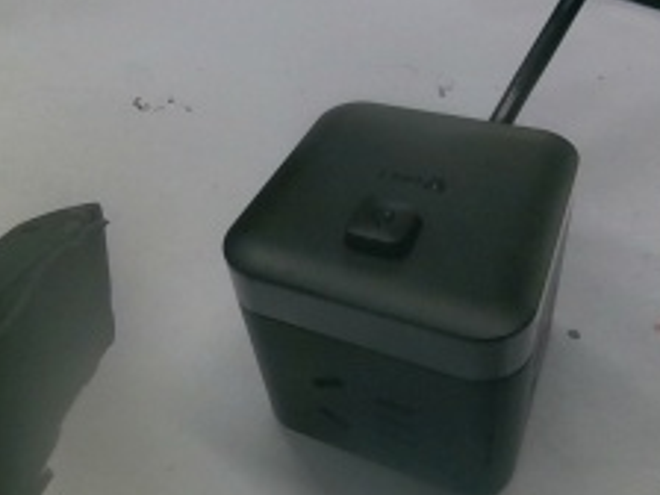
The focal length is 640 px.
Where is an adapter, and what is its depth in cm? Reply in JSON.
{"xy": [393, 240], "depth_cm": 11.4}
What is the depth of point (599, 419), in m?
0.146
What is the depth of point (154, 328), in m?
0.181
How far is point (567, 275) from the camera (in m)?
0.179
